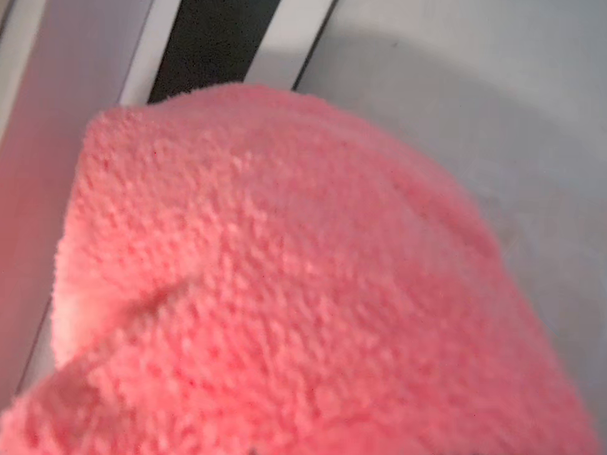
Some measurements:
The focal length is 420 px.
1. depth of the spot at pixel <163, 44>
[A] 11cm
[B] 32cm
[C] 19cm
A
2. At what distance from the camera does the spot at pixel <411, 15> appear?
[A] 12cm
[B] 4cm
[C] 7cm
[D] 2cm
A
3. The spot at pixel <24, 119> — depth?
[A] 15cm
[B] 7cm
B
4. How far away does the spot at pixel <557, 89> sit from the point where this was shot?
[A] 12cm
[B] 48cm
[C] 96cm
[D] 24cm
A
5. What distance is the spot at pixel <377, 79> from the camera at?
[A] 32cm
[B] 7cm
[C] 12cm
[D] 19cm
C
